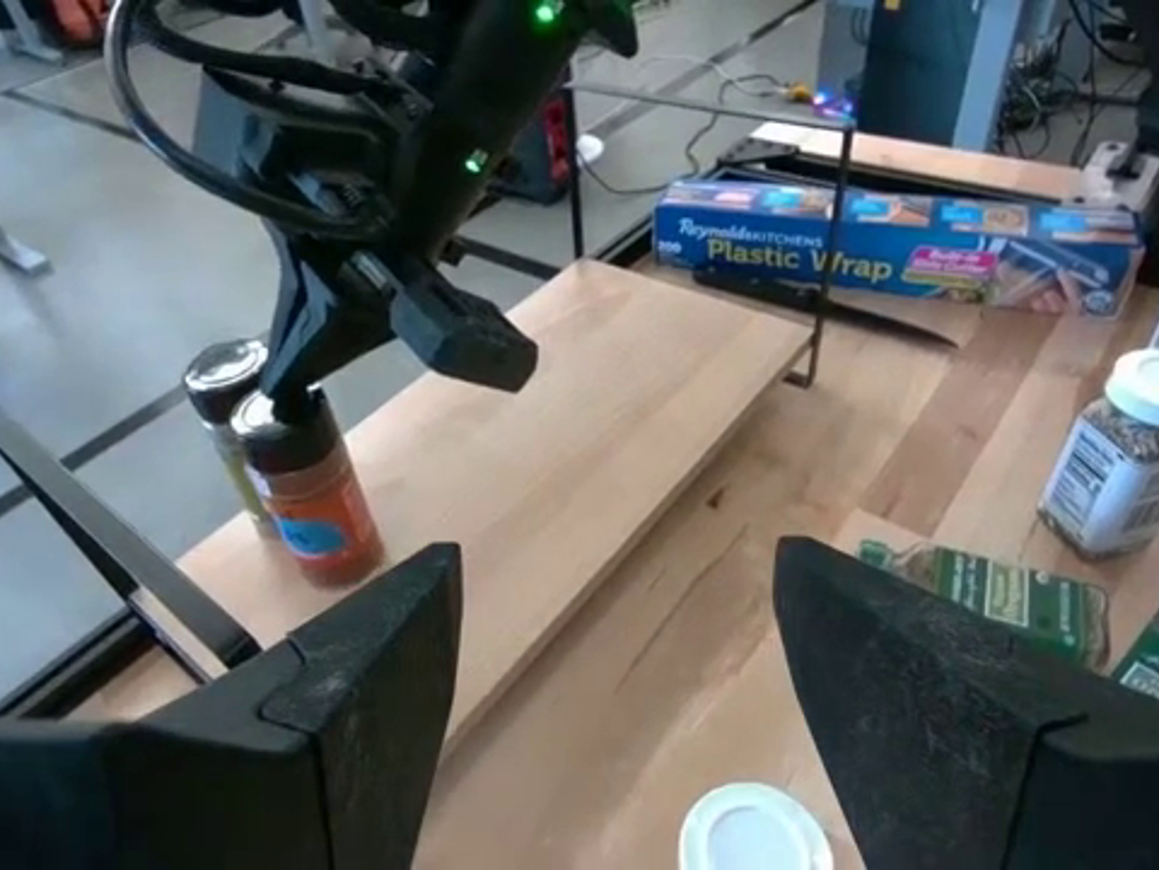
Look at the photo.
| the black lid near (225,366) grip opening | 4.3 centimetres |
| the white-lidded jar near (1143,433) distance from the black lid near (225,366) | 43.6 centimetres |
